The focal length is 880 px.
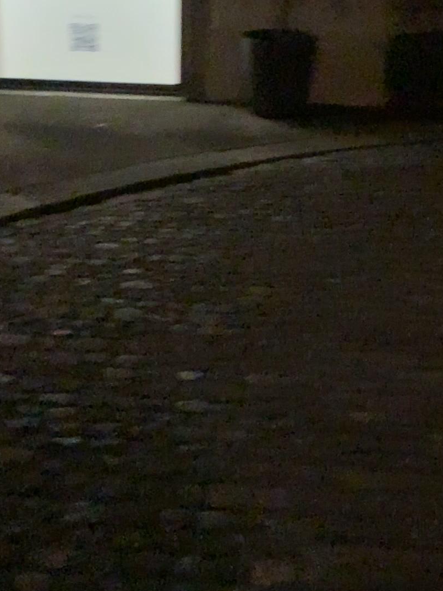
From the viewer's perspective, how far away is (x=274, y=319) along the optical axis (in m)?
3.16

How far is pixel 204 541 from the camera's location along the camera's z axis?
2048 millimetres

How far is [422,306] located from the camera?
3.23 m

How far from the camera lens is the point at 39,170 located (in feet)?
16.2

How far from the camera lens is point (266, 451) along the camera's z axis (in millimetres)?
2387

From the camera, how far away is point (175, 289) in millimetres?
3412

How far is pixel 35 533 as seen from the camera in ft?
6.86

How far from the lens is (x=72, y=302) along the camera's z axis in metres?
3.31

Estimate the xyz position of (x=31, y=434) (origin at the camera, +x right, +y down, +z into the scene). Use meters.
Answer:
(-0.53, 0.39, 2.48)

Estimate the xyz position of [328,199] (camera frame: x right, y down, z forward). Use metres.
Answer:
(0.55, -0.50, 4.53)

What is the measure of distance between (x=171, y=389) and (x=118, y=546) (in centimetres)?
73

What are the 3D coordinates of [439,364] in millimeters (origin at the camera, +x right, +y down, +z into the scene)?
(707, 223, 2819)

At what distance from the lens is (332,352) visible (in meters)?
2.91
